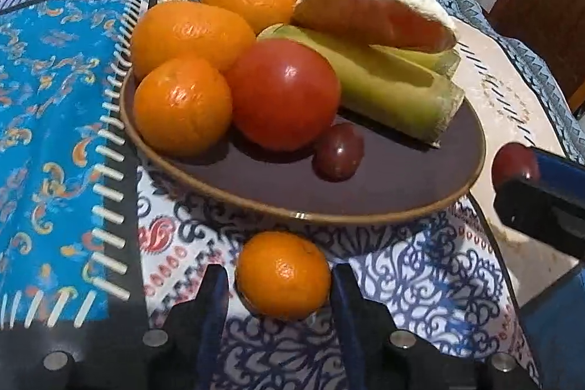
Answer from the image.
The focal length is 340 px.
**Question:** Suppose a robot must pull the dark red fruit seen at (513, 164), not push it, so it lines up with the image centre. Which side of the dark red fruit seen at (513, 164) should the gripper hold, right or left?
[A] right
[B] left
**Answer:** B

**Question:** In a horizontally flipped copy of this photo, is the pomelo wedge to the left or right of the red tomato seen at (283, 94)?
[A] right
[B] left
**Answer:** B

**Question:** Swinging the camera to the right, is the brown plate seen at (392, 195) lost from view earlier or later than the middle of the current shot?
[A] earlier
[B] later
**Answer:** B

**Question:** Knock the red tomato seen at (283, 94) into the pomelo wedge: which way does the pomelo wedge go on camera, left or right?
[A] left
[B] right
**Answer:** B

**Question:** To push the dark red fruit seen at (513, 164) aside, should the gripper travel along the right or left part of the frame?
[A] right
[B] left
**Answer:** A

